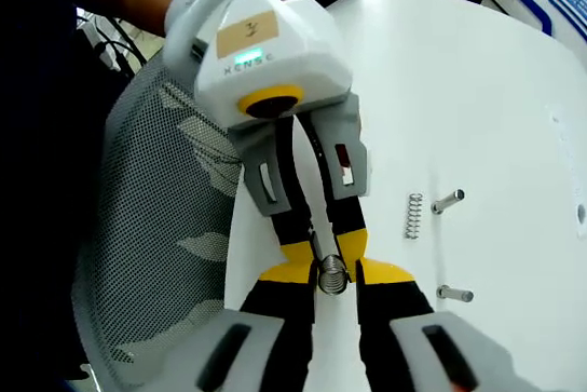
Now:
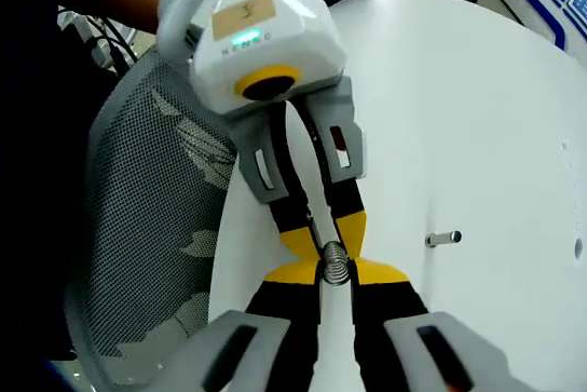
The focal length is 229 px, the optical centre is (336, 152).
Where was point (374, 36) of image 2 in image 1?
[367, 36]
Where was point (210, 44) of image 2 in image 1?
moved
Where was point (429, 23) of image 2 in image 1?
[418, 20]
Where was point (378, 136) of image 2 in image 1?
[378, 127]
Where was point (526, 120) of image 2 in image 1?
[519, 104]
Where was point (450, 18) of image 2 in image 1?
[437, 15]
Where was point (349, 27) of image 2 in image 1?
[341, 29]
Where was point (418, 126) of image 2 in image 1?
[415, 116]
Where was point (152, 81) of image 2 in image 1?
[159, 84]
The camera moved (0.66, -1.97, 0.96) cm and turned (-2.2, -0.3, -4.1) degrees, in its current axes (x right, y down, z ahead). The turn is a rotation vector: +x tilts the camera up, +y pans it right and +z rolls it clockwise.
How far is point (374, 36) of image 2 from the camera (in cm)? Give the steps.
Match in image 1: (367, 36)
Lens distortion: too large to triangulate
Depth by eye ≈ 37.3 cm
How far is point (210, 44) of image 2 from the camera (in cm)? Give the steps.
Match in image 1: it moved, so can't triangulate
Depth by eye ≈ 6.8 cm
